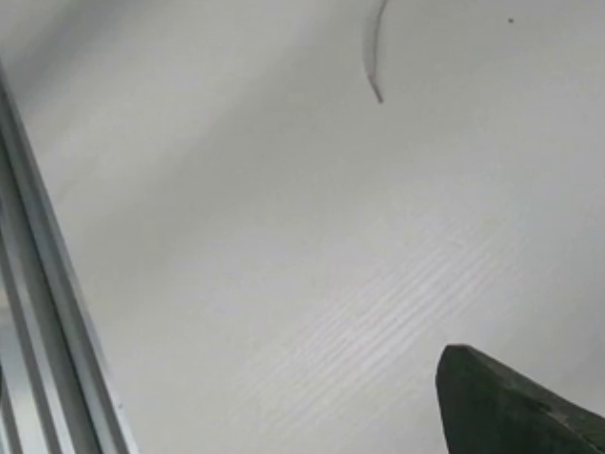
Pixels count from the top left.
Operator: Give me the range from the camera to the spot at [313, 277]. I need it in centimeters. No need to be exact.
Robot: 38
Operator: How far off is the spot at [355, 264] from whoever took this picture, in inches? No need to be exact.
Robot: 15
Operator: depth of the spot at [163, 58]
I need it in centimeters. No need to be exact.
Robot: 53
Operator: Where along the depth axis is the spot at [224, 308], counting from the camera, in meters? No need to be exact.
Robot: 0.41
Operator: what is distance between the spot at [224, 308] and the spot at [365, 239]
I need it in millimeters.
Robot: 88
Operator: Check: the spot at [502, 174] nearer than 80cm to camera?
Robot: yes
